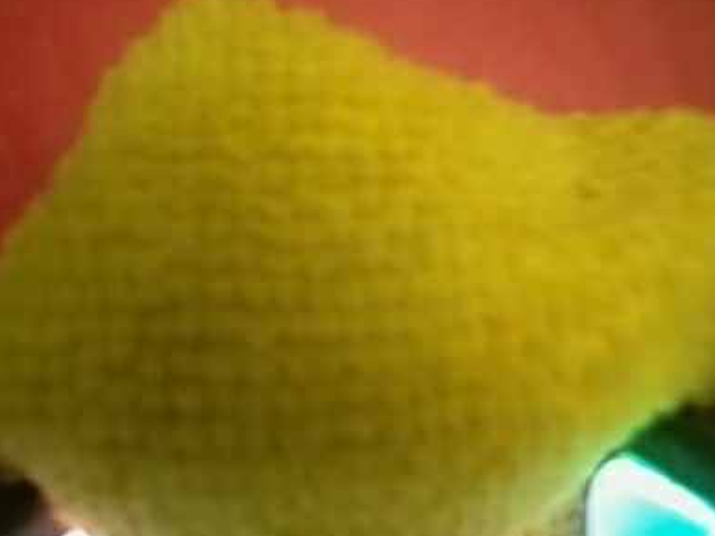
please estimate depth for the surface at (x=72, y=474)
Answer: about 2.3 in
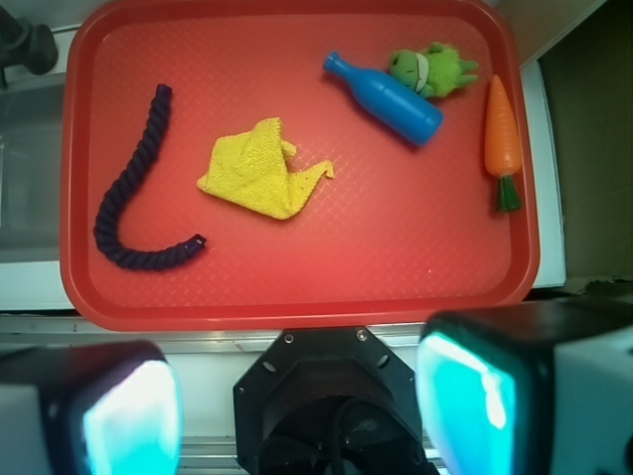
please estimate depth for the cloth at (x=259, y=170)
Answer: about 9.7 in
